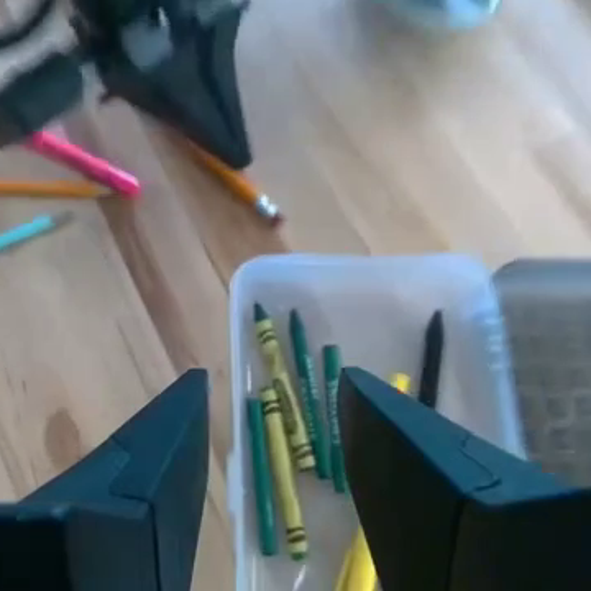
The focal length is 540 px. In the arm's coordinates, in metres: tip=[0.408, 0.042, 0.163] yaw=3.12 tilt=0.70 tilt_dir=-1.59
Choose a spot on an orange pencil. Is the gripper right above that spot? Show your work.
Orange pencil: at (233, 183)
Spot straight below the gripper: (240, 447)
Offset right in the image ≈ -0.002 m
Offset up in the image ≈ 0.151 m
Image right, in the arm's axes = (cos(yaw), sin(yaw)) = (cos(3.12), sin(3.12)) = (-1.000, 0.022)
Image up, in the arm's axes = (-sin(yaw), cos(yaw)) = (-0.022, -1.000)
Move = offset right × image right + offset up × image up = -0.002 × (-1.000, 0.022) + 0.151 × (-0.022, -1.000) = (-0.001, -0.151) m
Goal = tip + move = (0.408, 0.042) + (-0.001, -0.151) = (0.407, -0.109) m
Distance to move = √((-0.001)² + (-0.151)²) = 0.151 m
Lined up (within 0.02 m)? 0.151 ≥ 0.02, so no
